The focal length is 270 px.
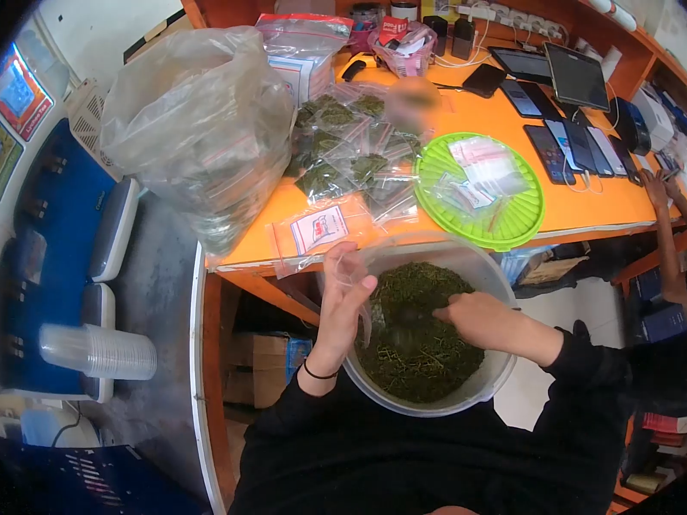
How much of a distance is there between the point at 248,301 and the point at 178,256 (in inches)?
22.68

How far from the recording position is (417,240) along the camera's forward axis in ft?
1.245

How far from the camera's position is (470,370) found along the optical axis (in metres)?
0.350

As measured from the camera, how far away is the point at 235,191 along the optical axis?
0.347 metres

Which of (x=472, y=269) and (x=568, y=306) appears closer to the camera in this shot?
(x=472, y=269)

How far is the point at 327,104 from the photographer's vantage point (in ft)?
1.432

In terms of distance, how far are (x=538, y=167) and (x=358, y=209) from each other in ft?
1.226

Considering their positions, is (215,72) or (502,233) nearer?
(215,72)

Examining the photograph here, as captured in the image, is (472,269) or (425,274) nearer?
(472,269)

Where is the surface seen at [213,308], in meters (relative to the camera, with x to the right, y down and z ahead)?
(-0.248, 0.096, 0.458)

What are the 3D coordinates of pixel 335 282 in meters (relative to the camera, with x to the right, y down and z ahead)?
(-0.008, 0.026, 0.272)

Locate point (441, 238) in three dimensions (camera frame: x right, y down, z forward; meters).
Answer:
(0.147, -0.028, 0.378)

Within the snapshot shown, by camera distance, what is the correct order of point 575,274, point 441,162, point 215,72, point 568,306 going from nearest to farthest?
point 215,72, point 441,162, point 575,274, point 568,306

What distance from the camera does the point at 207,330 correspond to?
1.415ft

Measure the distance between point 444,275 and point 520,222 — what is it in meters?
0.162

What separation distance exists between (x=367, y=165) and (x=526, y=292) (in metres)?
0.995

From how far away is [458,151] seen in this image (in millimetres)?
425

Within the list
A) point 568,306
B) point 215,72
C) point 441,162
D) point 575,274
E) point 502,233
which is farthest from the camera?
point 568,306

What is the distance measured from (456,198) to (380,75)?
40.7cm

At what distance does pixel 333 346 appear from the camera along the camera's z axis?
0.840 ft

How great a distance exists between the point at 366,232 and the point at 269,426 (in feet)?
1.080

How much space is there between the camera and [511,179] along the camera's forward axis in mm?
395

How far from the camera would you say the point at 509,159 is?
1.333 feet
